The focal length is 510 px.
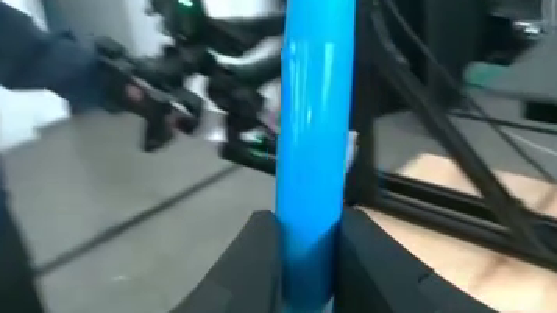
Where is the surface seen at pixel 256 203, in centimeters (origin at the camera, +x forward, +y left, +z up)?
(238.9, 10.6, -21.9)

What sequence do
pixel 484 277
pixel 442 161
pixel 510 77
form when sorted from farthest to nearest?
pixel 510 77 → pixel 442 161 → pixel 484 277

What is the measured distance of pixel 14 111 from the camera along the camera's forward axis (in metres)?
3.268

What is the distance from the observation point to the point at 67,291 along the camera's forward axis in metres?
1.932

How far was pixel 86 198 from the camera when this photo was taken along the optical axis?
2573 millimetres

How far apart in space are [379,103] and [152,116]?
1.038 feet

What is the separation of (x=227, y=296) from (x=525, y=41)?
3.733 metres

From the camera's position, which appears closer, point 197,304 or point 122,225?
point 197,304

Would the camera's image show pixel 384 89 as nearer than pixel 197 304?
No

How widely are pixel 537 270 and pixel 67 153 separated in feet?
10.013

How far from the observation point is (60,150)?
126.05 inches

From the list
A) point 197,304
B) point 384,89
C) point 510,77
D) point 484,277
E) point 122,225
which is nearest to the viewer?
point 197,304

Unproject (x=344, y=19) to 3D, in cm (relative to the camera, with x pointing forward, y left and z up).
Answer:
(8.8, -1.1, 2.4)

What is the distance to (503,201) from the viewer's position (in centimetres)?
56.1

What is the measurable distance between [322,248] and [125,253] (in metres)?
2.165

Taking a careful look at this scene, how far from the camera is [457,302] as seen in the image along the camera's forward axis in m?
0.065

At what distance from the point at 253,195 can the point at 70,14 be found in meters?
2.212

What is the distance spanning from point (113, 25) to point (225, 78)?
328.1 cm

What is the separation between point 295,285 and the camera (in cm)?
9.6

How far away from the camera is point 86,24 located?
367.5cm

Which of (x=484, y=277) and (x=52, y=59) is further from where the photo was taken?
(x=52, y=59)

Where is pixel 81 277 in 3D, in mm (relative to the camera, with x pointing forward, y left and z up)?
(2001, 792, -489)

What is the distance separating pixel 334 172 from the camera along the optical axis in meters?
0.094
